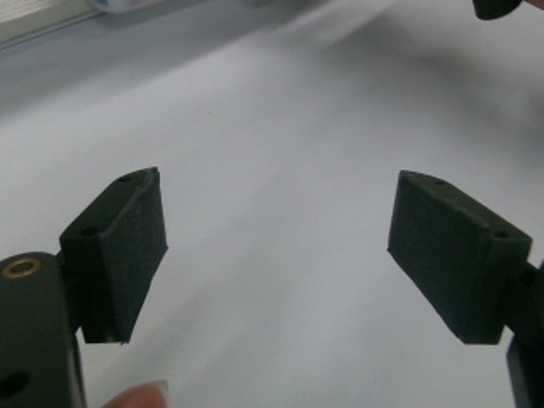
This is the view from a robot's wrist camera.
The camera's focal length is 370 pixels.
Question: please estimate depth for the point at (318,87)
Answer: Roughly 9 inches.

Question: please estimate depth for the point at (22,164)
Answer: Roughly 6 inches.

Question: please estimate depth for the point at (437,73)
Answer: Roughly 10 inches.

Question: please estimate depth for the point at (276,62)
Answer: Roughly 9 inches.

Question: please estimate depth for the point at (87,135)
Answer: Roughly 7 inches.

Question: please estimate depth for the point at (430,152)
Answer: Roughly 9 inches.

